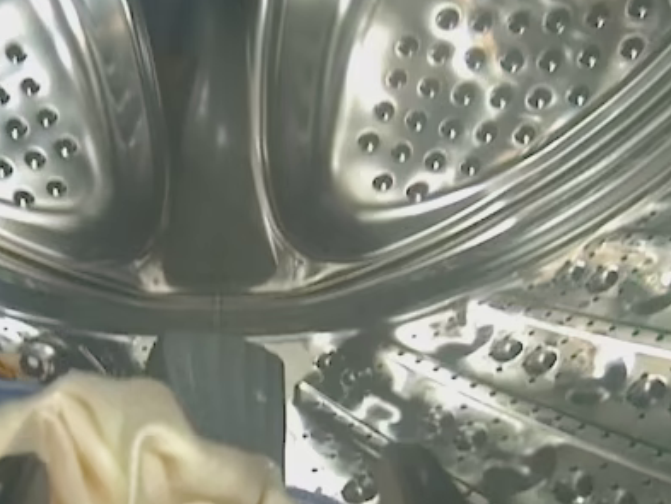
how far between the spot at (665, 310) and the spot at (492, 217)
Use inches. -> about 3.0 in
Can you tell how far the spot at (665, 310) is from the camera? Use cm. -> about 31.4 cm
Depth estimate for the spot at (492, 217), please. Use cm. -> about 35.7 cm
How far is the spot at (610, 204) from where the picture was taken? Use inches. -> about 13.7 in
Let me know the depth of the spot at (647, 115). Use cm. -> about 34.3 cm
